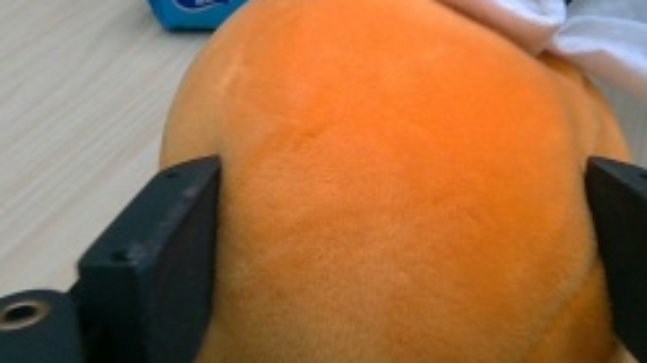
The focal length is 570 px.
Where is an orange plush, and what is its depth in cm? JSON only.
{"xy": [410, 348], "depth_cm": 7.7}
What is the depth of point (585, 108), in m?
0.118
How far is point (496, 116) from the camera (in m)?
0.088
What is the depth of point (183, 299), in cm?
7.4
